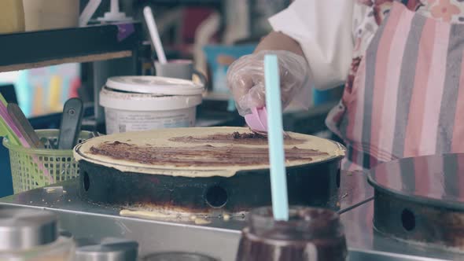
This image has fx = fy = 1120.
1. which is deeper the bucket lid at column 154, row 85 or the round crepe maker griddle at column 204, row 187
That would be the bucket lid.
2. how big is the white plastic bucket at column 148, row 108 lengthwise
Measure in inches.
About 6.5 in, I think.
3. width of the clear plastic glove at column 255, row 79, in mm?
143 mm wide.
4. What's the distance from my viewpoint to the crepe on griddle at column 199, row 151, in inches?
It's roughly 66.3 in from the lens.
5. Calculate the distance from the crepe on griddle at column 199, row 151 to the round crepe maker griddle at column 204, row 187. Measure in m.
0.131 m or so.
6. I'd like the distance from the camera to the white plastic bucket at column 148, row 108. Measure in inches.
Around 78.4 in.
